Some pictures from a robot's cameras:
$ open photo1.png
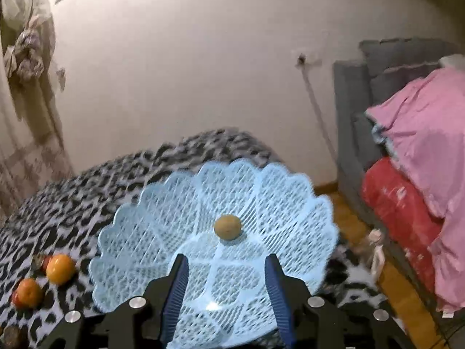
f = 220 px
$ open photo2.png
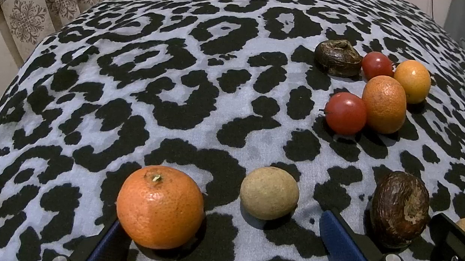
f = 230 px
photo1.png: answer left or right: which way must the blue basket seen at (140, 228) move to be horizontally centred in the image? right
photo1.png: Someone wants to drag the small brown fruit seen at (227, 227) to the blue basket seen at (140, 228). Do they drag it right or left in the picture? left
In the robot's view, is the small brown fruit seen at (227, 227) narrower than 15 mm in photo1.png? No.
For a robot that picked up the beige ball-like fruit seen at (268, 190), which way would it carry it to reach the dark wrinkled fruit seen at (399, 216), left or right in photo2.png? right
